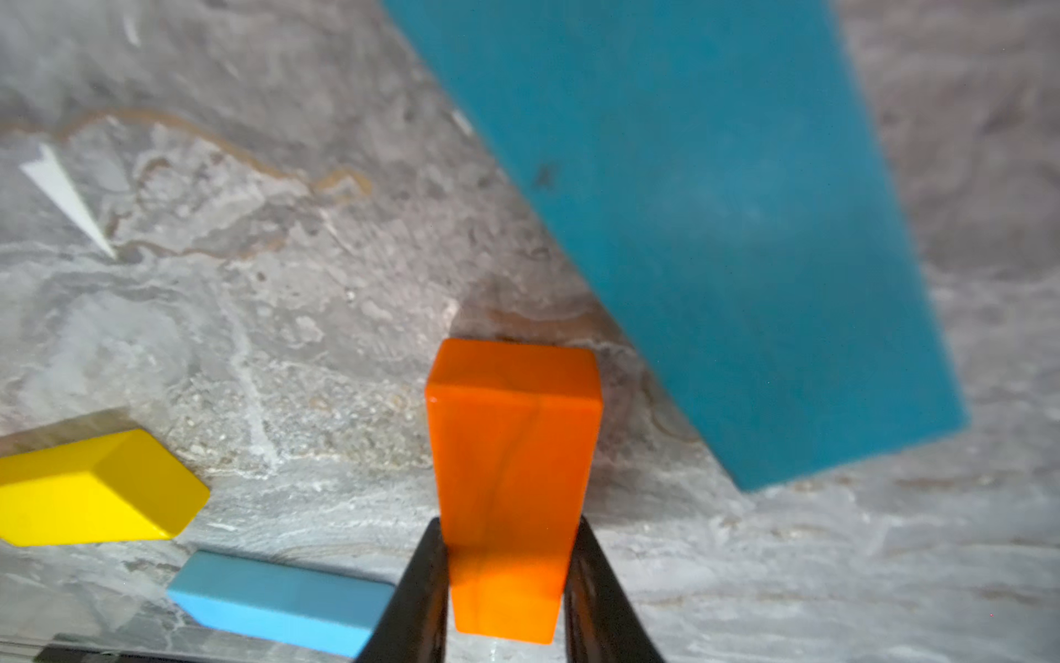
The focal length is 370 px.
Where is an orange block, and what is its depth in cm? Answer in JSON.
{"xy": [513, 399], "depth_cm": 6.0}
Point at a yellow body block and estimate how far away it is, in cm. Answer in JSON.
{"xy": [101, 489], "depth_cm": 9.8}
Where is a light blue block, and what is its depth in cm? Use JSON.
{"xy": [259, 599], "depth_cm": 13.4}
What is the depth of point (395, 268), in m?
0.07
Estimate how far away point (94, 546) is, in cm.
16.7
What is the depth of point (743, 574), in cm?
9.7
